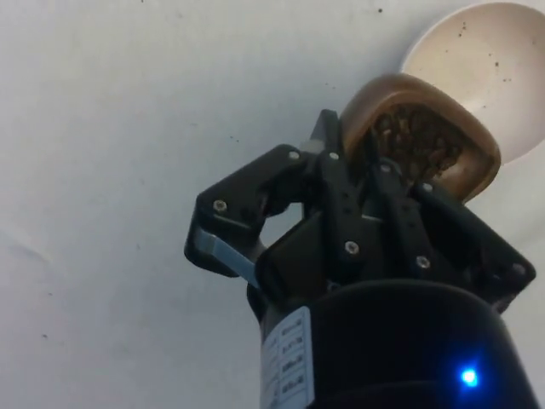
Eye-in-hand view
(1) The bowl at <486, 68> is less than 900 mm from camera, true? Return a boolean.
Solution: True
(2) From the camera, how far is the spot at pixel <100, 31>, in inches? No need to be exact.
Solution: ~16 in
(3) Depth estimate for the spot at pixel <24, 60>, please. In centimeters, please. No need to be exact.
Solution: ~41 cm
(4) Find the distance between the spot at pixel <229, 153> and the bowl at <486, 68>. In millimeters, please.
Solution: ~211 mm
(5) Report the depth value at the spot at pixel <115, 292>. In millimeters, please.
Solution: ~523 mm
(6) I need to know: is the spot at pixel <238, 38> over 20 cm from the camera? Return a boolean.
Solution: True
